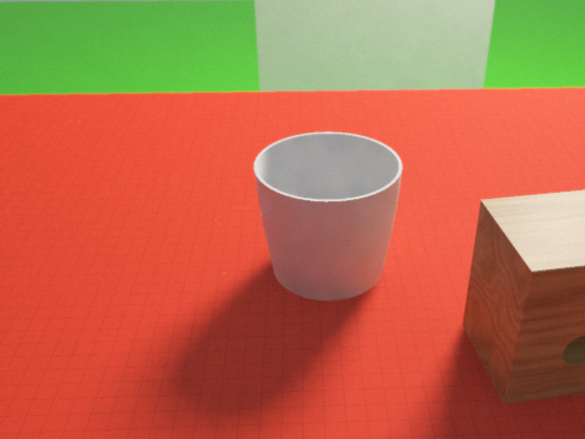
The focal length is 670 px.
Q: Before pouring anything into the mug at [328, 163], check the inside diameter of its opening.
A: 8.5 cm
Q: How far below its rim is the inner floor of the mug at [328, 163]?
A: 7.4 cm
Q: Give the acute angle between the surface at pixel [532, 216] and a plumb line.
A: 90°
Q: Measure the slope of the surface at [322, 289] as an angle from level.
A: 81°
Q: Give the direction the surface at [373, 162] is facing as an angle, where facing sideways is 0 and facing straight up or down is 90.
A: 4°
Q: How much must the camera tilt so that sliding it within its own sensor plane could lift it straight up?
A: 32°
